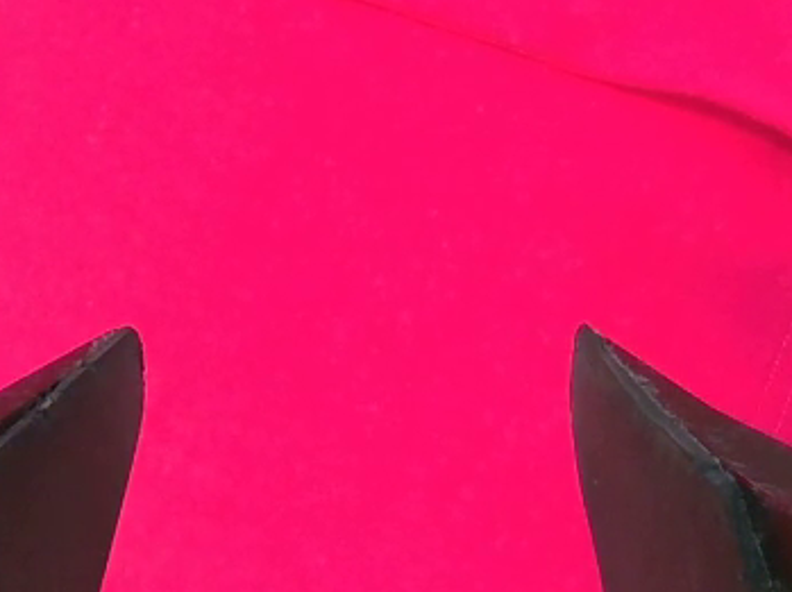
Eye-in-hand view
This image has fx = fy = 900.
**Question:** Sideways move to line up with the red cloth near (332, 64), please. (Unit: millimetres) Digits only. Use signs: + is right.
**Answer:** -13

